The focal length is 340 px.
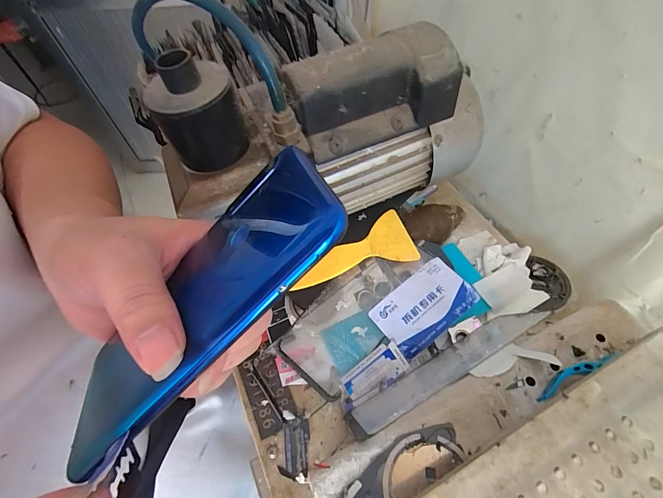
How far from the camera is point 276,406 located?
0.935 feet

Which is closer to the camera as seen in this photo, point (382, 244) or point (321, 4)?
point (382, 244)

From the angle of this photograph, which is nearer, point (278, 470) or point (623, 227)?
point (278, 470)

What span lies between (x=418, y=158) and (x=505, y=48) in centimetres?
17.4

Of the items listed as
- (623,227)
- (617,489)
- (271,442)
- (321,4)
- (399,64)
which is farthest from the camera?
(321,4)

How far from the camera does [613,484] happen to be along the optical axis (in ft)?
0.457

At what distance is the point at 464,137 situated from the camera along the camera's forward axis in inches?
11.91

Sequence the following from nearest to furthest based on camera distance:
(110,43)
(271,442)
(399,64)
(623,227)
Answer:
1. (399,64)
2. (271,442)
3. (623,227)
4. (110,43)

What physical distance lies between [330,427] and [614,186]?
32.5cm

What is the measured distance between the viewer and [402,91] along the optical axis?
265 millimetres

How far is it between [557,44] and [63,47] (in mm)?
1727

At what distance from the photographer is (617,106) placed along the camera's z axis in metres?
0.276

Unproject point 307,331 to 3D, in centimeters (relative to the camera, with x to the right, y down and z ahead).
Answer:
(-2.2, 7.5, 30.6)

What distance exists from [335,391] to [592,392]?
0.181m

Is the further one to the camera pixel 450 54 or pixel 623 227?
pixel 623 227

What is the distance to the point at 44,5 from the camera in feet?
3.937

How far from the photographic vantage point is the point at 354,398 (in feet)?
0.887

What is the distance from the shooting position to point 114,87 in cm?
140.8

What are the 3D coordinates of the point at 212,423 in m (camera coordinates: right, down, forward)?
(-0.109, 0.161, 0.311)

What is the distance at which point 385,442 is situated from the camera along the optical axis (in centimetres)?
19.9

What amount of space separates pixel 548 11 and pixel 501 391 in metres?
0.321

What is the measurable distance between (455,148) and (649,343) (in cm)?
19.7

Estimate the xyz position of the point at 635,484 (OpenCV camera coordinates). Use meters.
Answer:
(0.125, 0.097, 0.138)
